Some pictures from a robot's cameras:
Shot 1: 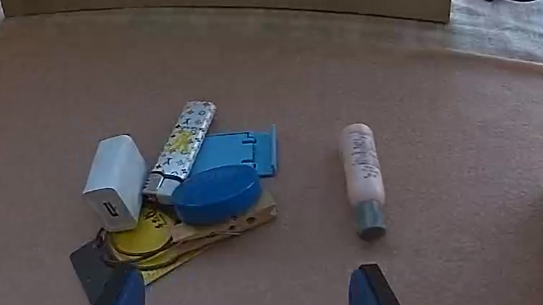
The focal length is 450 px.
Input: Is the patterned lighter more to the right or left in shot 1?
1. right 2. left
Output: 2.
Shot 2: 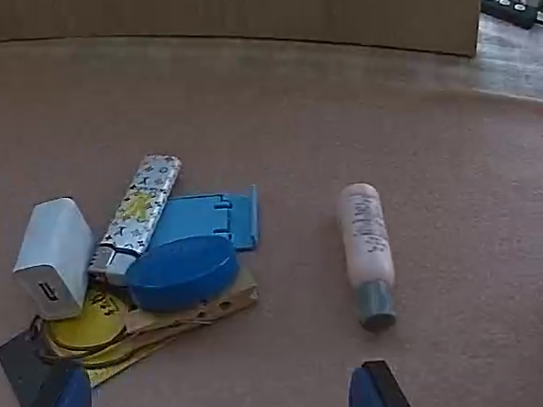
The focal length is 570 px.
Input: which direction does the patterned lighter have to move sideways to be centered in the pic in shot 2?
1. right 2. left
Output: 1.
